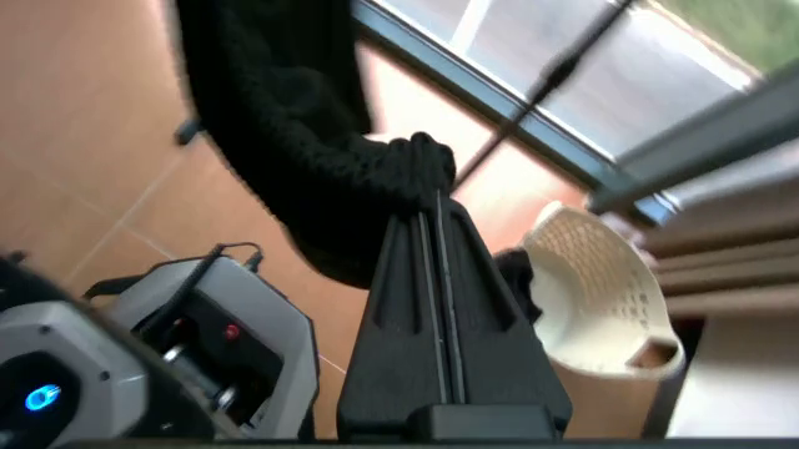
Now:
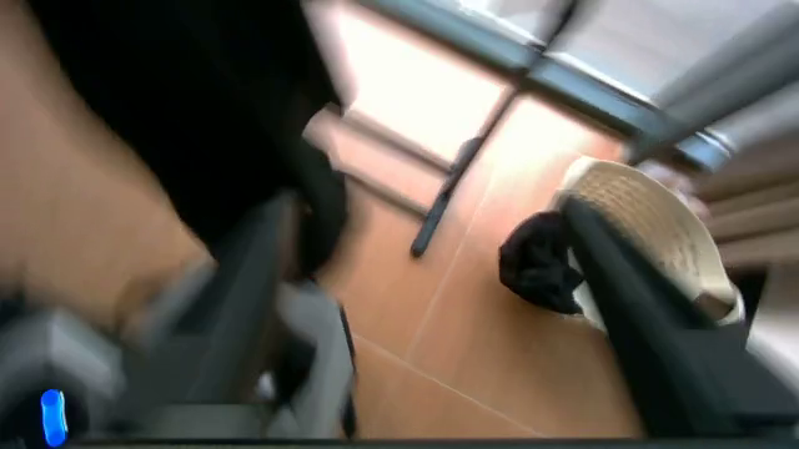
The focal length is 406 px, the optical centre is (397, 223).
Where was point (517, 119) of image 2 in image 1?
[499, 160]
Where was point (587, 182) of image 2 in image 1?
[555, 226]
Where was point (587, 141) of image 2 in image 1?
[556, 189]
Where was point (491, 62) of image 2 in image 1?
[477, 105]
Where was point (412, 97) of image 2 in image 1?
[400, 126]
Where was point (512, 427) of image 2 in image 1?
out of view
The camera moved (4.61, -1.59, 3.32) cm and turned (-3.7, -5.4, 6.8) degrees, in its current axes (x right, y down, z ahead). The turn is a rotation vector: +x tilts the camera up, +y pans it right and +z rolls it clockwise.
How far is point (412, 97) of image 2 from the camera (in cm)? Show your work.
In image 1: (400, 126)
Lens distortion: small
Without the rotation = (400, 126) rotated by (3.7, 5.4, -6.8) degrees = (425, 95)
Shift in x = 425 − 412 = 13 px
Pixels from centre = 425 − 397 = 28 px
Depth = (focal length × move right − pixels from centre × move ahead) ÷ shift = (406 × 4.61 − 28 × 3.32) ÷ 13 = (1871.66 − 92.96) ÷ 13 = 1778.7 ÷ 13 = 136.8 cm
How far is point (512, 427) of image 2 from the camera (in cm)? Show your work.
In image 1: out of view, so can't triangulate
Depth by eye ≈ 114.2 cm
